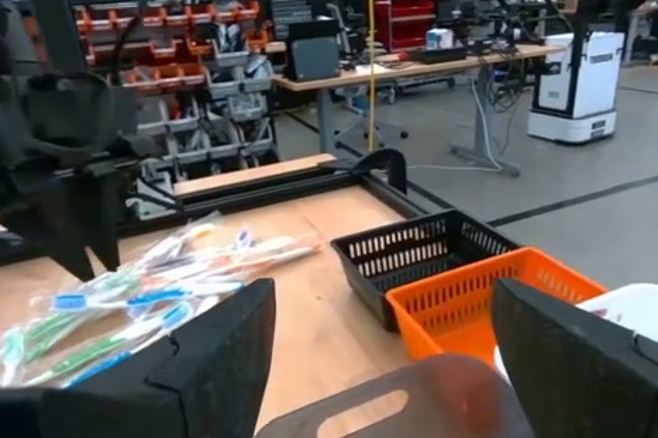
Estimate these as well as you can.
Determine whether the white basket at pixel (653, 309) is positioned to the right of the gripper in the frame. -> yes
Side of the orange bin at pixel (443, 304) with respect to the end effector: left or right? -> right
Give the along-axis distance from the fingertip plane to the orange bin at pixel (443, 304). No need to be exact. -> 24 centimetres
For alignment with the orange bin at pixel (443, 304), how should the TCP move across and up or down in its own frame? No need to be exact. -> right 8 centimetres and down 15 centimetres
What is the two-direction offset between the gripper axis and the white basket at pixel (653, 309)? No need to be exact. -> right 20 centimetres and down 10 centimetres
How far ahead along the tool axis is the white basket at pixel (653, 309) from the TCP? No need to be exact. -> 16 centimetres
